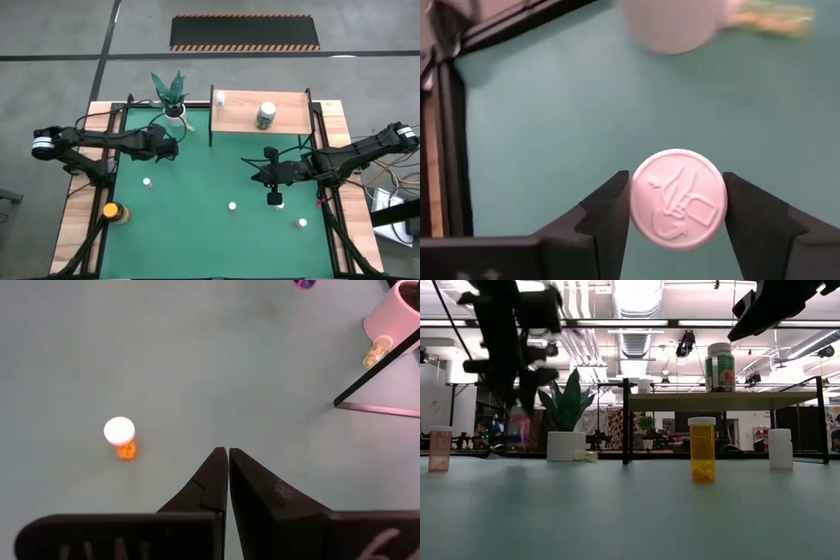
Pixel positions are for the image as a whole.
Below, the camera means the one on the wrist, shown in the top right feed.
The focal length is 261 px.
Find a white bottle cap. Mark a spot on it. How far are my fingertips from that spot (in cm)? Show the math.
Where the fingertips would meet: pixel (676, 183), depth ≈ 11.0 cm
White bottle cap: pixel (678, 199), depth ≈ 9.4 cm
Forward = object depth − fingertip depth = 9.4 − 11.0 = -1.6 cm
Right of the fingertips ≈ -0.1 cm
Down from the fingertips ≈ 0.3 cm
Distance = √(forward² + right² + down²) = √((-1.6)² + (-0.1)² + 0.3²) = 1.6 cm
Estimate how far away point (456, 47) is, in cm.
29.5
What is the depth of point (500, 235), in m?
0.240
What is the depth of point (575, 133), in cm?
25.2
